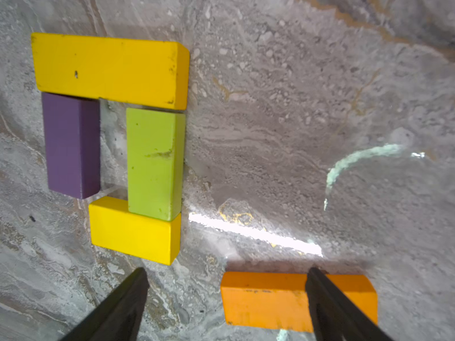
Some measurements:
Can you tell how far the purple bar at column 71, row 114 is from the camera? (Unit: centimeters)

That's 11.5 centimeters.

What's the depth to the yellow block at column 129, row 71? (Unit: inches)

Around 4.0 inches.

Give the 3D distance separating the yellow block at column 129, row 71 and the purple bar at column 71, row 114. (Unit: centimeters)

I'd say 4.7 centimeters.

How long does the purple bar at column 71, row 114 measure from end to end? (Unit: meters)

I make the purple bar at column 71, row 114 about 0.060 meters.

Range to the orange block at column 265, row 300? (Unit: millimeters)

Estimated at 117 millimeters.

